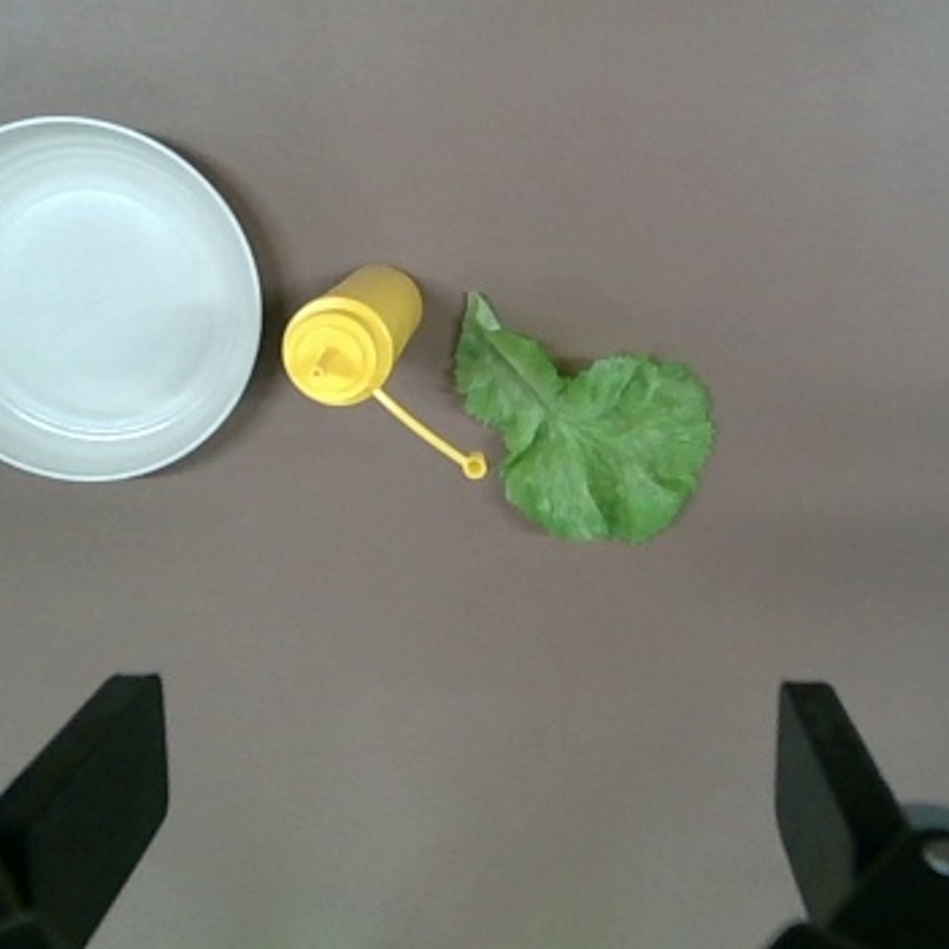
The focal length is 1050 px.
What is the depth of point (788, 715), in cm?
14.1
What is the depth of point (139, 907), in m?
0.647
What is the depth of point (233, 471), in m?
0.598
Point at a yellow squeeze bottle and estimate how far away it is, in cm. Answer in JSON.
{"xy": [347, 336], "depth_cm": 43.4}
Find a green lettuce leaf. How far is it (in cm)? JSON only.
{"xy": [606, 442], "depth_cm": 58.2}
